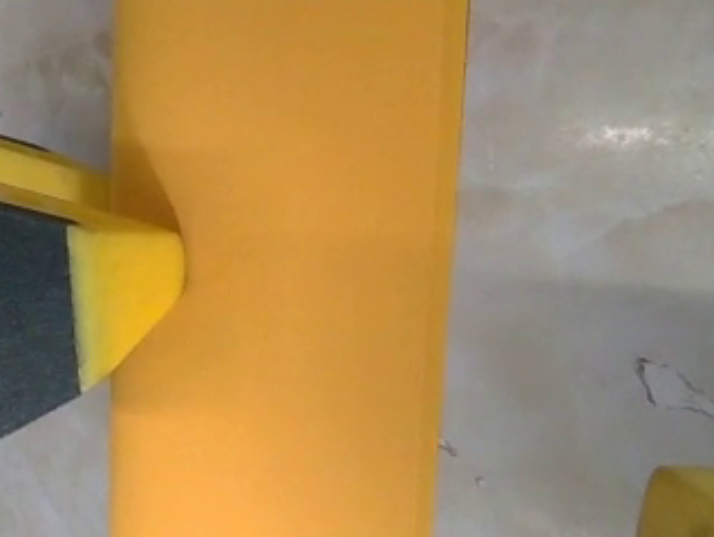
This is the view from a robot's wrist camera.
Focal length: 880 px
What's the range from the camera to the small pale fleck located at (670,388) (m)? No need to be exact. About 0.15 m from the camera.
I'd like the distance from the camera to the spot at pixel (513,83). (in m) No need to be exact. The spot at pixel (513,83) sits about 0.16 m away.
From the camera, how far is the spot at pixel (592,486) (m)? No need to be exact. Roughly 0.16 m from the viewpoint.
